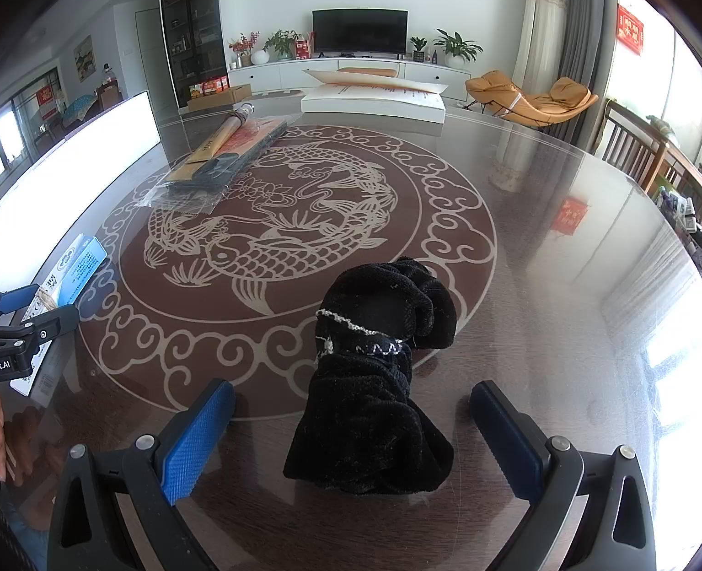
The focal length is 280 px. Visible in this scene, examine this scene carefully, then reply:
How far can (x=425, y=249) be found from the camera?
168mm

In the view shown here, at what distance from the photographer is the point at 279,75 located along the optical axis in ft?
7.21

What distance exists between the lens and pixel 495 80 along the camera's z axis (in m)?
1.48

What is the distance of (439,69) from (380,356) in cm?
281.9

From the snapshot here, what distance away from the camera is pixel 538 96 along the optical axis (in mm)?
1427

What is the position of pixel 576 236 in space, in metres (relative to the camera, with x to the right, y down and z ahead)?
(0.199, -0.047, 0.188)

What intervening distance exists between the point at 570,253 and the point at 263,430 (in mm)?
239

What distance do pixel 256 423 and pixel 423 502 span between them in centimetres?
7.6

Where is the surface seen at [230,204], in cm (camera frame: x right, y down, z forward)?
(-9.5, -6.5, 20.2)

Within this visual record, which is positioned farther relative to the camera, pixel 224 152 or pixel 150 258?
pixel 224 152

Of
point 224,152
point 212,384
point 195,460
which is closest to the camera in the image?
point 195,460

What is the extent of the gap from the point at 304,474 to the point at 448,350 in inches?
3.39

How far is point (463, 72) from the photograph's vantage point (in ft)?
6.13

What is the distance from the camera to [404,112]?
0.33m

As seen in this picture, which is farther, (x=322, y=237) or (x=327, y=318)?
(x=322, y=237)

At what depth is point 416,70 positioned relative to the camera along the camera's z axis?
1.97 meters

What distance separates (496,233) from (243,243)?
0.17 m

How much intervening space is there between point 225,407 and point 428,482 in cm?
8.1

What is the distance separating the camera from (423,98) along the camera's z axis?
345 millimetres

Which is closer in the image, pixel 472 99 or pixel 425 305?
pixel 425 305

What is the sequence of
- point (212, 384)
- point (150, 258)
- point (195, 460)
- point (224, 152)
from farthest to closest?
point (224, 152)
point (150, 258)
point (212, 384)
point (195, 460)

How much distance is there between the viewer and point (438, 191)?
0.696ft

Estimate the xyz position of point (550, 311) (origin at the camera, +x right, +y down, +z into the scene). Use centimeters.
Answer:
(12.0, 1.4, 13.8)
